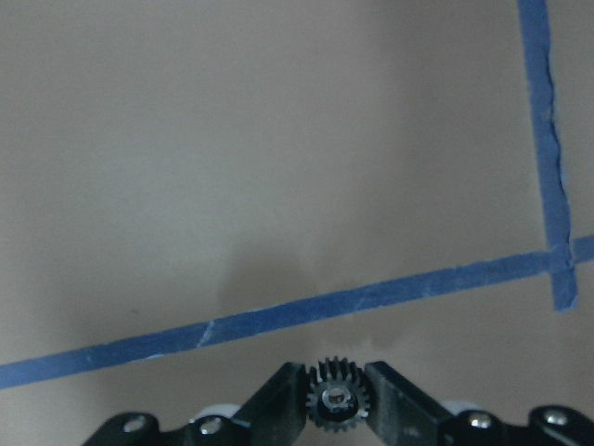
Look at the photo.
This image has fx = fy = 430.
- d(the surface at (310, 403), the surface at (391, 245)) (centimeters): 6.3
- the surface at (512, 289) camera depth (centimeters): 16.6
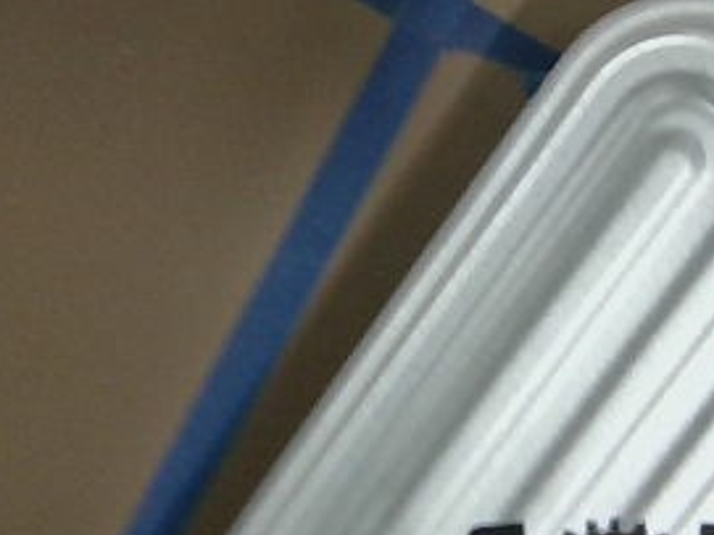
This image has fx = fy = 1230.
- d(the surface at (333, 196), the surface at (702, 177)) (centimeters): 6.8
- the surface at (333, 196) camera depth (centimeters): 22.6
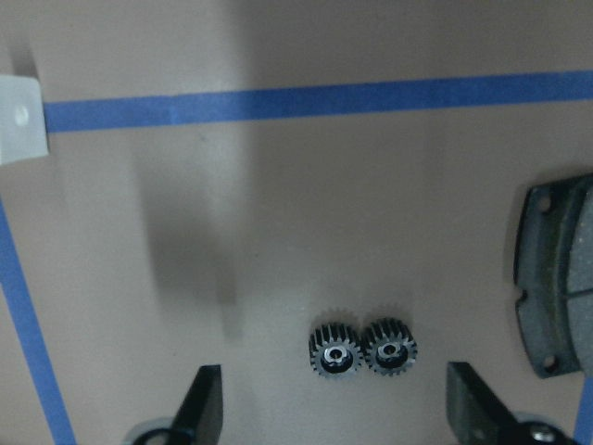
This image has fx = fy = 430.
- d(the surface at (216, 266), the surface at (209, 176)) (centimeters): 3.6
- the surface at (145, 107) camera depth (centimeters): 14.8
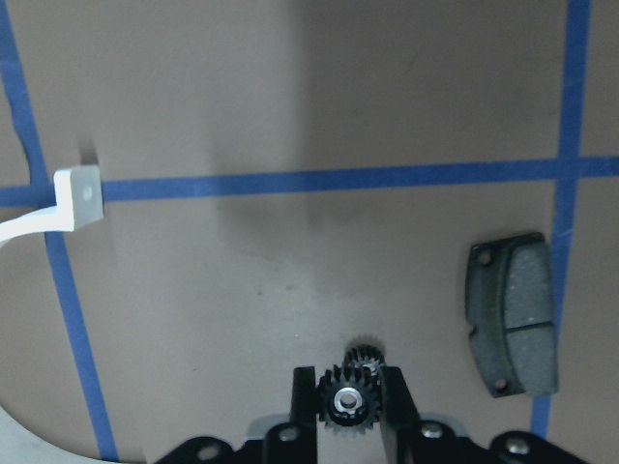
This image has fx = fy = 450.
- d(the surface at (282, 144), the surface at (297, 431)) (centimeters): 12.7
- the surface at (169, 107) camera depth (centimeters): 19.7
